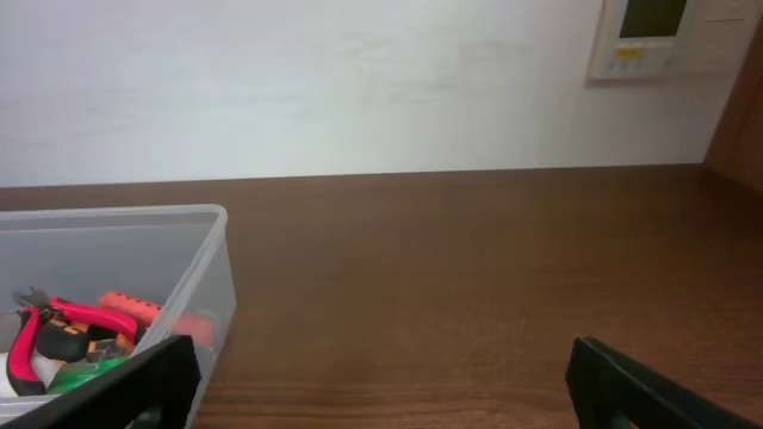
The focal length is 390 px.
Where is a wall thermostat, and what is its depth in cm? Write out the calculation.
Position in the image: (645, 25)
Edge pixels: (596, 39), (684, 39)
Size in the image = 684 − 596 = 88 px
True size ≈ 12.5 cm
Depth = focal length × true size / size in the image = 390 × 12.5 / 88 = 55.4 cm
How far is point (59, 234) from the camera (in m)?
0.33
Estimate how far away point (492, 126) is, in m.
0.61
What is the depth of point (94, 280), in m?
0.35
